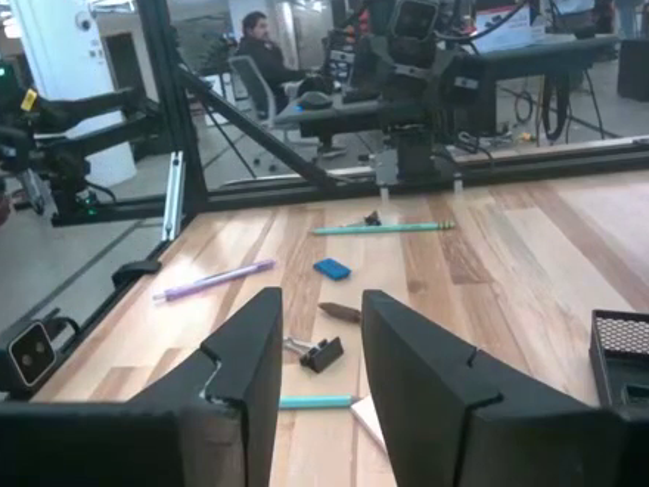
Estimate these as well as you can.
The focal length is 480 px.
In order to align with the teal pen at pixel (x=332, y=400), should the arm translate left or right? right
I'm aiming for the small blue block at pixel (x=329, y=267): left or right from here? right
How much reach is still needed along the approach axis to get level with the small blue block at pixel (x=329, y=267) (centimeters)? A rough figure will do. approximately 38 cm
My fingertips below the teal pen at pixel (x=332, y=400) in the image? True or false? false
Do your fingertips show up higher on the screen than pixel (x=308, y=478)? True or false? true
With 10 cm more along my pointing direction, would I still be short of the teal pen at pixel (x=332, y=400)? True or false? true
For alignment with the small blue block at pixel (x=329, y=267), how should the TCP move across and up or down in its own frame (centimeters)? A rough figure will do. 5 cm right, 17 cm down
